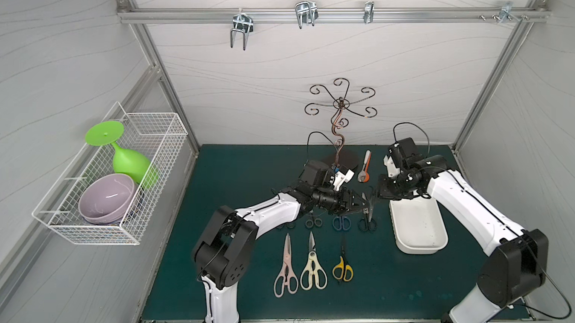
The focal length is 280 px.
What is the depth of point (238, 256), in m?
0.495
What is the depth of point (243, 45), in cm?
74.4
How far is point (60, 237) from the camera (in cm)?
57.4
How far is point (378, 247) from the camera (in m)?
0.939
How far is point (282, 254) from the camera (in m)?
0.913
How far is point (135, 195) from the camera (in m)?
0.591
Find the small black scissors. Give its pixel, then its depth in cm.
(318, 222), 99.0 cm
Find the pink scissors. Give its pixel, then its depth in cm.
(289, 278), 86.3 cm
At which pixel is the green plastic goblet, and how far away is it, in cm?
(145, 173), 62.7 cm
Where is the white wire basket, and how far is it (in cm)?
(112, 190), 62.9 cm
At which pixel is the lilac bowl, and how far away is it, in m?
(107, 200), 0.636 m
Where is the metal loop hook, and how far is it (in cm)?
(307, 12), 78.2 cm
